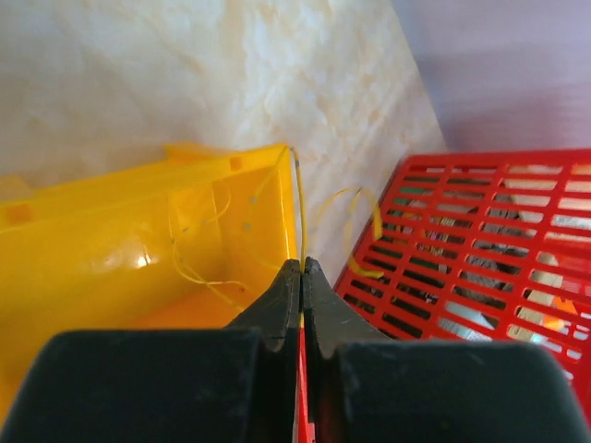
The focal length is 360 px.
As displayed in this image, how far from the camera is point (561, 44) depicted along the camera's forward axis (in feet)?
1.045

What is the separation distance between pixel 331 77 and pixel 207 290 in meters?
0.206

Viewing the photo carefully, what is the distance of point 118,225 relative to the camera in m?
0.217

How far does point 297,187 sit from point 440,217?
0.452 ft

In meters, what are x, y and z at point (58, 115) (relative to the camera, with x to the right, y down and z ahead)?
(-0.126, -0.056, 0.186)

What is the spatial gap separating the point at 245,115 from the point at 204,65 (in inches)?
1.74

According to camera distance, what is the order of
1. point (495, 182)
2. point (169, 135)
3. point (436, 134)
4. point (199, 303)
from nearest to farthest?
point (169, 135)
point (199, 303)
point (495, 182)
point (436, 134)

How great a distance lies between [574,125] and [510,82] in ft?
0.286

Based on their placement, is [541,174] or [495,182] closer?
[541,174]

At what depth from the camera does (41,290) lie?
197 millimetres

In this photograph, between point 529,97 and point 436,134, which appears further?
point 436,134

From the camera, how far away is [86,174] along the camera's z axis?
0.201 meters

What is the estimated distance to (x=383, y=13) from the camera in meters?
0.339

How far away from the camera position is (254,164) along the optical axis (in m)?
0.183

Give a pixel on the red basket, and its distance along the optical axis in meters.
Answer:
(480,249), 0.296 meters

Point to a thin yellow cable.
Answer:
(302, 205)

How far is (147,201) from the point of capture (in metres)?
0.225

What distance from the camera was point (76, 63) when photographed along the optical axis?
18.6 cm

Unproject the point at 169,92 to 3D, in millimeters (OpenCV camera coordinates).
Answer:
(-81, -80, 222)

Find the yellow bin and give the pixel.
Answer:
(111, 212)
